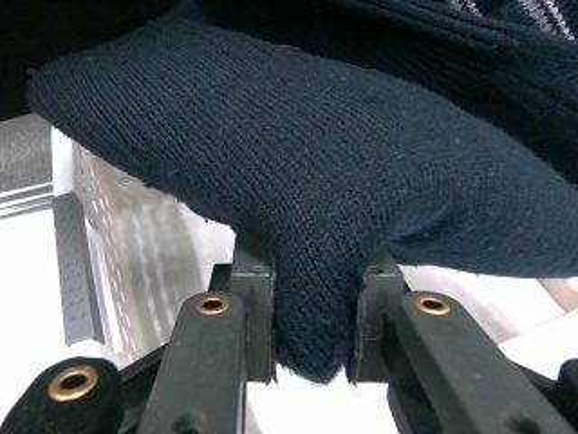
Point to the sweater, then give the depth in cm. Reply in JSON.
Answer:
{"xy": [318, 272], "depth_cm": 7.6}

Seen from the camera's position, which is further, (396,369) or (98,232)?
(98,232)

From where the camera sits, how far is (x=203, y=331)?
0.063m

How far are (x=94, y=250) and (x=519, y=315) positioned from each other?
0.866 ft

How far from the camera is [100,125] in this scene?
0.287ft

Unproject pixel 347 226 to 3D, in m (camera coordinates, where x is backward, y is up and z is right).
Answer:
(-0.078, -0.002, 0.011)

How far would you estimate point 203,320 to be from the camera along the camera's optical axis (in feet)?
0.215

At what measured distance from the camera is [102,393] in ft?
0.173

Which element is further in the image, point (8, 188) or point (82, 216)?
point (8, 188)

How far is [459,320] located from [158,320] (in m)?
0.201

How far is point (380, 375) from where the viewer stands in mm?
81

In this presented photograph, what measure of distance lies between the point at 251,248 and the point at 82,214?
135 mm

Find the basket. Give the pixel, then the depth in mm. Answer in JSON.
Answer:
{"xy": [102, 235], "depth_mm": 216}

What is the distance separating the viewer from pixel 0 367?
8.23 inches

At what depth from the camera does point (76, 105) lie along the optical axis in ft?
0.293

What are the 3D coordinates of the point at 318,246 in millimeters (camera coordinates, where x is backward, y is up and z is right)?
(-77, -6, 6)

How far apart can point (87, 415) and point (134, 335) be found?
18.9 centimetres

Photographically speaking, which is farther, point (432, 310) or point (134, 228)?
point (134, 228)

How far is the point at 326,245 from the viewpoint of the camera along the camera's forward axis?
77 millimetres
